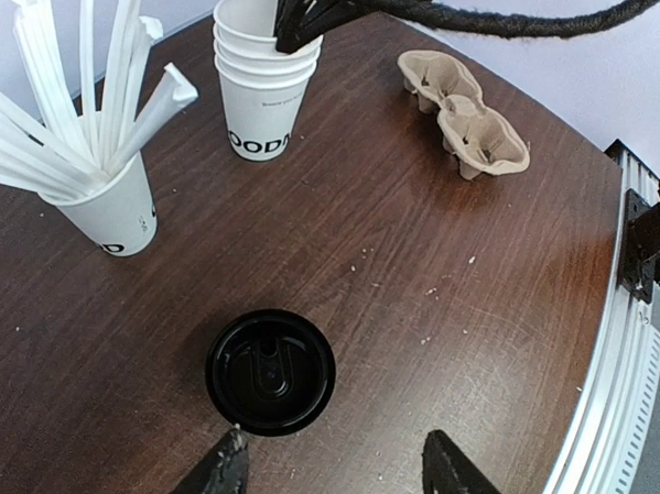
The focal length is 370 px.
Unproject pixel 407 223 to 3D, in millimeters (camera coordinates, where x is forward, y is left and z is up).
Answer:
(365, -77, 23)

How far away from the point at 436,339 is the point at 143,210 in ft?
0.90

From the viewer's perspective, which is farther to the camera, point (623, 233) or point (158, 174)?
point (623, 233)

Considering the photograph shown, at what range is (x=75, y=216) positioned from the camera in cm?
22.4

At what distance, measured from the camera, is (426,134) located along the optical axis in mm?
430

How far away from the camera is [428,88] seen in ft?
1.53

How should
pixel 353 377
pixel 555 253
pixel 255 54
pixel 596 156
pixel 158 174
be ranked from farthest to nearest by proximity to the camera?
pixel 596 156 > pixel 555 253 > pixel 158 174 > pixel 353 377 > pixel 255 54

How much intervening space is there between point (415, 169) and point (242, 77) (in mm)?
217

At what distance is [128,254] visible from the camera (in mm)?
303

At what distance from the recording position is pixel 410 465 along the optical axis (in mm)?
260

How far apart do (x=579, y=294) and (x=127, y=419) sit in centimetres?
47.2

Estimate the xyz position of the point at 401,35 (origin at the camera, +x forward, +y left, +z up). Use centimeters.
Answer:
(53.9, -11.7, 35.0)

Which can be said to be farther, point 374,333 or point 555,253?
point 555,253

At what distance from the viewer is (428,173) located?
0.40 m

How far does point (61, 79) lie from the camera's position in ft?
0.68

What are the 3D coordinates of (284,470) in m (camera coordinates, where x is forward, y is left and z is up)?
(0.248, 0.035, -0.171)

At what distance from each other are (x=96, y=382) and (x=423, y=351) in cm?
28.2

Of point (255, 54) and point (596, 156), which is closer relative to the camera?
point (255, 54)

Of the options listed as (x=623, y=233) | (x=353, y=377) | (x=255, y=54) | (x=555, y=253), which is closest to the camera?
(x=255, y=54)

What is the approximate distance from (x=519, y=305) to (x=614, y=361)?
15.2 cm

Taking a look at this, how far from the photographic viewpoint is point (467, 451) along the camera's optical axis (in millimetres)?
270

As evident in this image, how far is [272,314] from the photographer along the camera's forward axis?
10.20 inches

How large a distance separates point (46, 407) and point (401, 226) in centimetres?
37.4
